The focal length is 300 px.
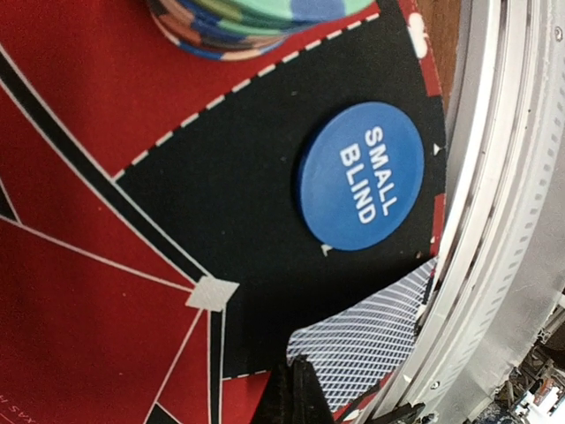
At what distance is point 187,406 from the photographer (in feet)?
0.35

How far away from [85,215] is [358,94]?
0.08 meters

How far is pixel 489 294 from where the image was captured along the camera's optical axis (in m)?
0.18

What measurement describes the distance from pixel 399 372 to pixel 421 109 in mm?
166

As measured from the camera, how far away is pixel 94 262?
0.07m

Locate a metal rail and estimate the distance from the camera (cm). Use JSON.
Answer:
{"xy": [503, 266], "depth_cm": 17.2}

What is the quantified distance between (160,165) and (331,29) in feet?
0.19

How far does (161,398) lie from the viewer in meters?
0.10

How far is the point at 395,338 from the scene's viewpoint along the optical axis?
12.7 centimetres

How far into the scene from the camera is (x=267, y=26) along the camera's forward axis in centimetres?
4.0

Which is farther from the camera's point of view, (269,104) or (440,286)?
(440,286)

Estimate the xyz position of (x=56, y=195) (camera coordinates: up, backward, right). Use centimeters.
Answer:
(0.6, -5.8, -5.9)

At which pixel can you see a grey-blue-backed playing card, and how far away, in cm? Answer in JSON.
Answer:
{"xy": [371, 340], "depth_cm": 11.8}

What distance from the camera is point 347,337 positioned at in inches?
4.35

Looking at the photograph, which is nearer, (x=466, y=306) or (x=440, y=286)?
(x=440, y=286)

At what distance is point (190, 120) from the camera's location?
6.6cm

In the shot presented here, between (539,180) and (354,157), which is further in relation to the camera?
(539,180)

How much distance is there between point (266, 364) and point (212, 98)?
10.0cm

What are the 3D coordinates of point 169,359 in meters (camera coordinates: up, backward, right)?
(-0.050, -0.092, -0.044)
